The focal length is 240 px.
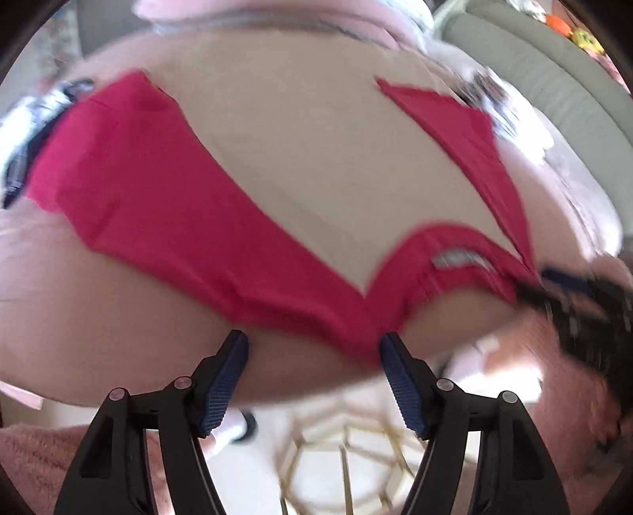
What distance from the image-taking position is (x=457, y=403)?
0.062 m

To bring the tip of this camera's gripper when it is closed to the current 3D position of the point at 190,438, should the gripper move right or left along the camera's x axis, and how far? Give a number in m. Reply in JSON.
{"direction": "left", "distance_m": 0.034}

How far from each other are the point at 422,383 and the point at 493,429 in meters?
0.034

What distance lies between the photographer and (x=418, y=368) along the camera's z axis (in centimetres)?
8.3

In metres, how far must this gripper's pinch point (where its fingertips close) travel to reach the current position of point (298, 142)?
0.168

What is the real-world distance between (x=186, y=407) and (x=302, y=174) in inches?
6.78

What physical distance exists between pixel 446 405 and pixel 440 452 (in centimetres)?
2.1

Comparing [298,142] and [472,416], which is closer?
[472,416]

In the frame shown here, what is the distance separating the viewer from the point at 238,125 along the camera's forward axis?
20.3cm

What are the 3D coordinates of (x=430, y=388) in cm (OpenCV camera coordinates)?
(4.1, 4.3, 7.2)

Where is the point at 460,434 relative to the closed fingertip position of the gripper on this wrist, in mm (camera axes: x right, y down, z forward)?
(43, 13, -82)

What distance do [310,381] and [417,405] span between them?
0.224 ft

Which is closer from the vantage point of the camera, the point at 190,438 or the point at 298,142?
the point at 190,438

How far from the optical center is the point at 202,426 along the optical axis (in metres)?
0.059

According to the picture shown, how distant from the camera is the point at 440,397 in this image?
2.62 inches

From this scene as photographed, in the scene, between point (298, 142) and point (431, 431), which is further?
point (298, 142)

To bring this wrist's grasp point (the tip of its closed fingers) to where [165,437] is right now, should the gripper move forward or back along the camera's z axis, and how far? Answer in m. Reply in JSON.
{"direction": "back", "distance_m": 0.084}

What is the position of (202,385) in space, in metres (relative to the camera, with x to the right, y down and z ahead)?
(-0.041, 0.043, 0.075)

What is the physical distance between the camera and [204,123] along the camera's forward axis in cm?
19.8

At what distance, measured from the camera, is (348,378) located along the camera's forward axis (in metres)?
0.126

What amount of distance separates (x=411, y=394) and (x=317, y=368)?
0.207 feet

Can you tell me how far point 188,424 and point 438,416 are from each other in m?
0.078

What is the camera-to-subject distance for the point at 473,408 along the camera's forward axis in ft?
0.204

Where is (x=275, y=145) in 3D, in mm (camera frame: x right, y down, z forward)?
(-36, -110, 198)

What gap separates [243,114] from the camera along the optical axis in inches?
8.39
